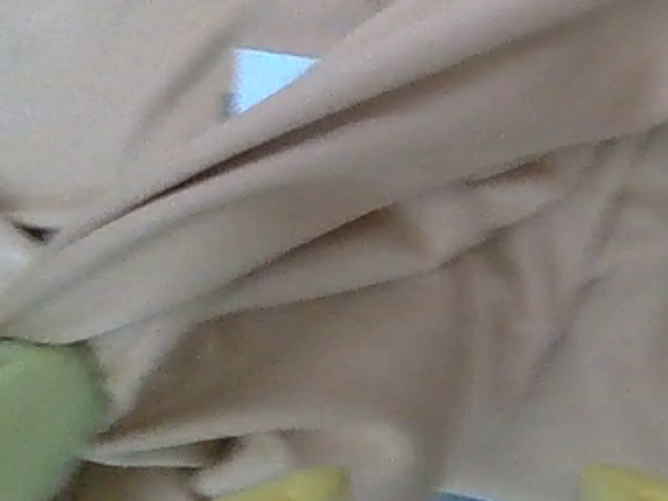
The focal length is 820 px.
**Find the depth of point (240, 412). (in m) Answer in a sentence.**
Point (240, 412) appears at a camera distance of 0.169 m.

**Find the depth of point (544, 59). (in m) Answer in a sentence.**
Measured from the camera, point (544, 59) is 0.147 m away.

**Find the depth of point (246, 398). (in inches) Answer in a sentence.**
Point (246, 398) has a depth from the camera of 6.8 in.

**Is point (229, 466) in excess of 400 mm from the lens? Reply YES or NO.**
NO

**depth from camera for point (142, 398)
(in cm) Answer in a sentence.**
Seen from the camera, point (142, 398) lies at a depth of 16.3 cm.

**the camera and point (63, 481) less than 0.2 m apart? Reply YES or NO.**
YES

